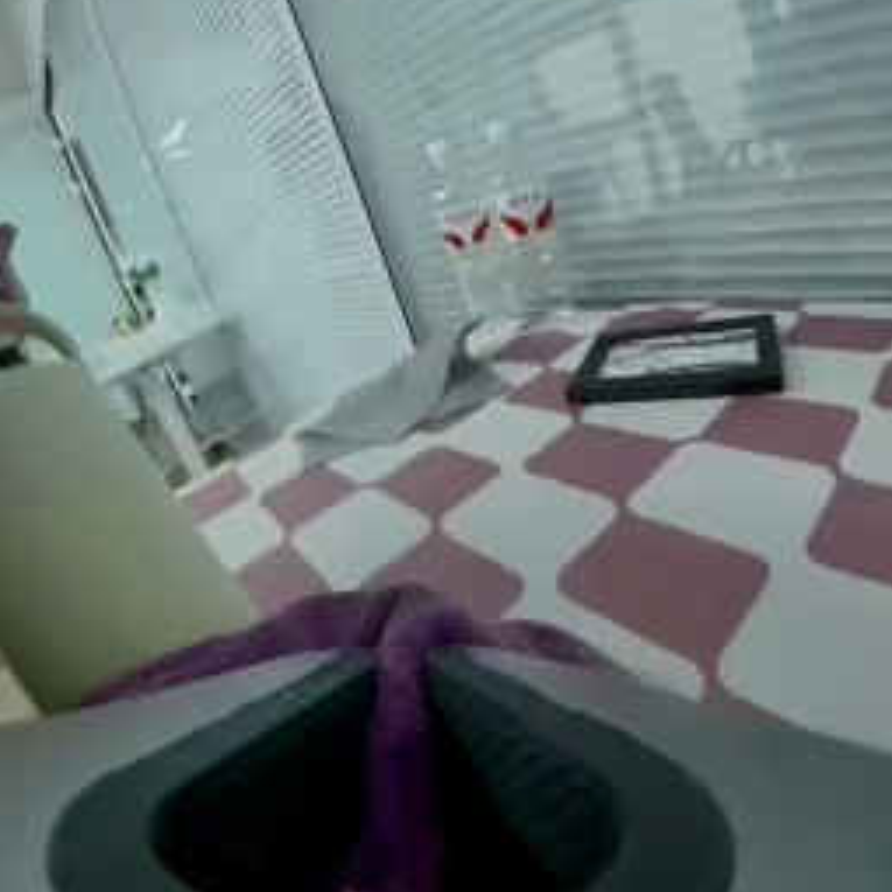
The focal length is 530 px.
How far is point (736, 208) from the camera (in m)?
0.443
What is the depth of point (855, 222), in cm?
36.3
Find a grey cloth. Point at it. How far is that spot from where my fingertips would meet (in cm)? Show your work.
Where the fingertips would meet: at (377, 633), depth: about 10.7 cm
Grey cloth: at (435, 386), depth: about 48.9 cm
Forward = object depth - fingertip depth = 48.9 - 10.7 = 38.2 cm
Right of the fingertips: about 3.1 cm
Down from the fingertips: about -5.2 cm
Total distance = sqrt(forward^2 + right^2 + down^2) = sqrt(38.2^2 + 3.1^2 + (-5.2)^2) = 38.7 cm
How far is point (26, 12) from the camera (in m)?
2.022
